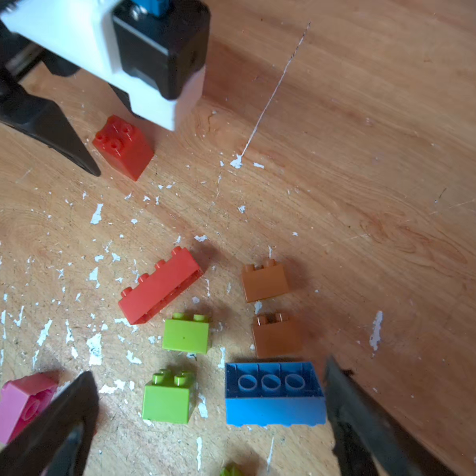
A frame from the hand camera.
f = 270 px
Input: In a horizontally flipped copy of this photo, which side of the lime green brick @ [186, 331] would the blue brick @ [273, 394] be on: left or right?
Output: left
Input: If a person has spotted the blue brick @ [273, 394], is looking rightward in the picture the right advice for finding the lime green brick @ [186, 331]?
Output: no
